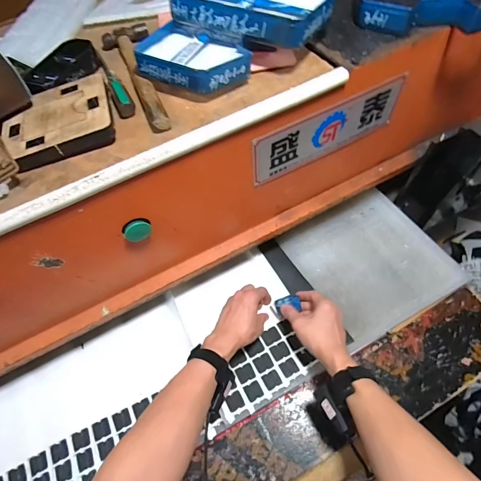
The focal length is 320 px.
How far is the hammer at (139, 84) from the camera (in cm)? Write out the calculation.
Opposite edges: (127, 26), (155, 132)
Physical span parallel to the image plane ≈ 16.5 cm
Apparent span = √((155 − 127)² + (132 − 26)²) = 110 px
Depth = focal length × physical span ÷ apparent span = 320 × 16.5 ÷ 110 = 48.0 cm
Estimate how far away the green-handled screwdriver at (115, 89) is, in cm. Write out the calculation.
Opposite edges: (97, 51), (129, 118)
Physical span parallel to the image plane ≈ 11.1 cm
Apparent span = √((129 − 97)² + (118 − 51)²) = 74 px
Depth = focal length × physical span ÷ apparent span = 320 × 11.1 ÷ 74 = 48.0 cm
